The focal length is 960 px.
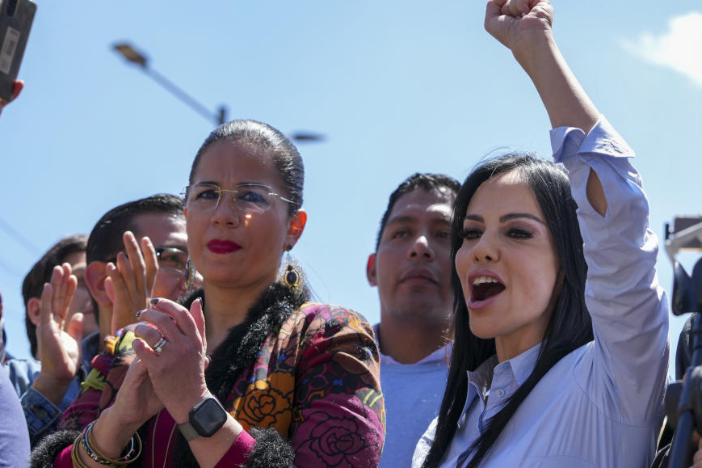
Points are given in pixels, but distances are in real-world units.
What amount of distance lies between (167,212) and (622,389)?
276cm

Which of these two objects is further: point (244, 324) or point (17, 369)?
point (17, 369)

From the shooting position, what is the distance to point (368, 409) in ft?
9.49

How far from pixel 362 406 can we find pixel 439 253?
2.06 m

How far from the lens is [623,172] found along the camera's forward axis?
2.46 m

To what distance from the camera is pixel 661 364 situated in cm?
247

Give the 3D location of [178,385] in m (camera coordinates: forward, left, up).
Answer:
(2.72, 0.49, -0.43)

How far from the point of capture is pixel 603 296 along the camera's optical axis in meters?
2.41

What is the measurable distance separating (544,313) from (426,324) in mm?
1819

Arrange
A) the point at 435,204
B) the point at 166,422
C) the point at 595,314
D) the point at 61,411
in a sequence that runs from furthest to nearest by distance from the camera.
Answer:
the point at 435,204 → the point at 61,411 → the point at 166,422 → the point at 595,314

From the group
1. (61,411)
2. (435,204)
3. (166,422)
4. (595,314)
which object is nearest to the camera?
(595,314)

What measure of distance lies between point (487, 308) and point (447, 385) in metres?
0.38

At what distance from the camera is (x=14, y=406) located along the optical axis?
3416 millimetres

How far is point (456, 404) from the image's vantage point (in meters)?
3.09

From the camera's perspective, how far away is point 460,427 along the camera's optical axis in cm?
302

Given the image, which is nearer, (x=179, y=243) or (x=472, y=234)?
(x=472, y=234)

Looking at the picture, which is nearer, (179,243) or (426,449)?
(426,449)

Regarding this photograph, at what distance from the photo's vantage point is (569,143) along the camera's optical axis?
2472 millimetres

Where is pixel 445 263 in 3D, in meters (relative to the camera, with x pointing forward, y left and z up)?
(4.84, -0.48, -0.15)

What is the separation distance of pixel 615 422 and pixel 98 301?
9.07 feet

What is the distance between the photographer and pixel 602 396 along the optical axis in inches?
99.9

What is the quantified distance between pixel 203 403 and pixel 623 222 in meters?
1.24

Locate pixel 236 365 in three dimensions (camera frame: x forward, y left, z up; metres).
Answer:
(3.05, 0.36, -0.42)
